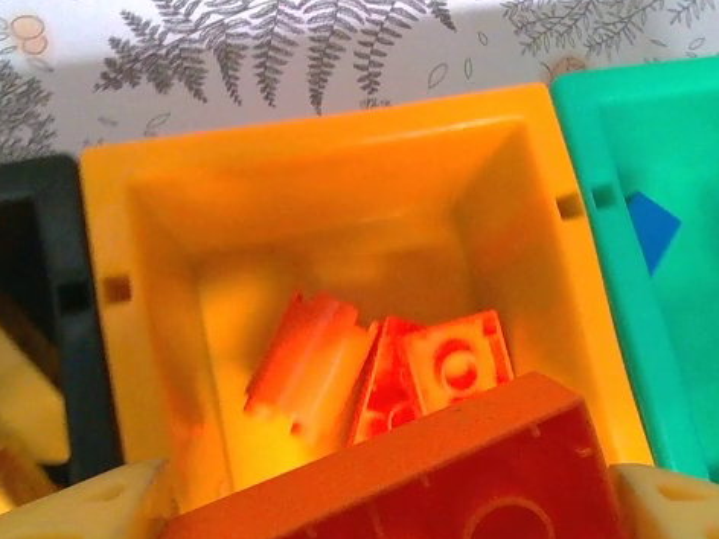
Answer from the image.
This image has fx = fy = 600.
the orange bin at (349,192) observed depth ... 17.5 cm
the red-orange brick at (409,523) camera range ... 7.2 cm
spatial distance the orange bin at (349,192) to the red-orange brick at (409,523) ... 11.7 cm
depth of the point at (331,267) ... 21.7 cm
